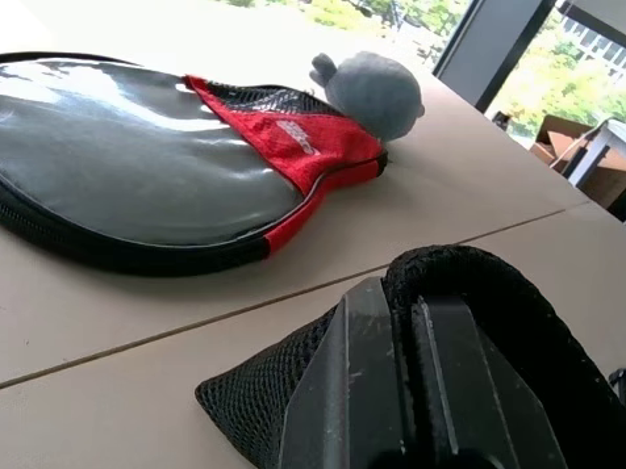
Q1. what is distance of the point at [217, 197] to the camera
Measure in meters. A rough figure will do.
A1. 0.26 meters.

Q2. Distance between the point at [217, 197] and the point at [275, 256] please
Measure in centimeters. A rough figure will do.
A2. 4 centimeters.

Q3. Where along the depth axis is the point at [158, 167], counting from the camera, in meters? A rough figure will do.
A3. 0.26 meters.

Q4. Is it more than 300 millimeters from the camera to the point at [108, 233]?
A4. No.

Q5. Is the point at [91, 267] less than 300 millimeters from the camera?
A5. Yes.

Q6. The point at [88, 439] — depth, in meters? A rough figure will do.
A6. 0.16 meters.

